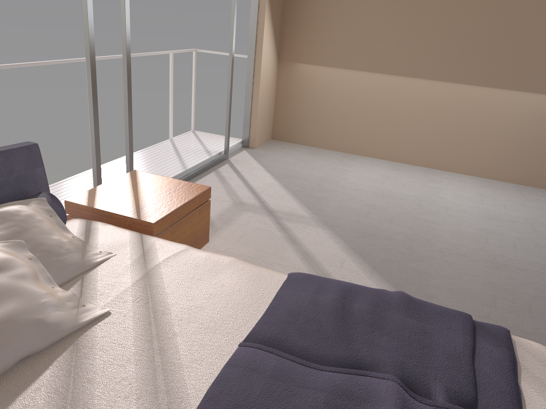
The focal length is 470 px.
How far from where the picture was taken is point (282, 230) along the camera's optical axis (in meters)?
3.75

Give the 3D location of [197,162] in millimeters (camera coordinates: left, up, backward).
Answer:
(781, 433, -4896)

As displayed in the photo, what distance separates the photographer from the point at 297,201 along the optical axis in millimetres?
4361

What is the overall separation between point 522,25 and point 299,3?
2.45 m

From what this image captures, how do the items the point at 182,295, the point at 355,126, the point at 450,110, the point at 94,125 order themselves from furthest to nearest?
the point at 355,126 > the point at 450,110 > the point at 94,125 > the point at 182,295

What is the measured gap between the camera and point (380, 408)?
132 cm

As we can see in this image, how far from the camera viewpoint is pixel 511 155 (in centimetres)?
537

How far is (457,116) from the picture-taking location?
543 cm

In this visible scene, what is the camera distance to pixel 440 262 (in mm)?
3487

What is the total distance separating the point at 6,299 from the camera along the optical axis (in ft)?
4.80

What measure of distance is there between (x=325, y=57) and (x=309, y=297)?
4.48m

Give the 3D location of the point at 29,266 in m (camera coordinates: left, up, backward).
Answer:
(0.85, -0.21, -1.65)

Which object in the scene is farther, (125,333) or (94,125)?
(94,125)

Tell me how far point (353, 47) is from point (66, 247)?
4565mm

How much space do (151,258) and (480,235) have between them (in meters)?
3.01

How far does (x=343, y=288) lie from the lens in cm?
190

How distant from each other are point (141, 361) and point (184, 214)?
128cm

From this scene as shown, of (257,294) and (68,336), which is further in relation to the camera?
(257,294)

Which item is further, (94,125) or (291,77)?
(291,77)

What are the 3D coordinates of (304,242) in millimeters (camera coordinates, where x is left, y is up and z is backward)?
(-237, -286, -3596)

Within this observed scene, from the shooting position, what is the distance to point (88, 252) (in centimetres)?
200

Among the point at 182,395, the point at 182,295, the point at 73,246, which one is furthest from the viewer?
the point at 73,246

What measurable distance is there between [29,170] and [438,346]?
1.89 meters
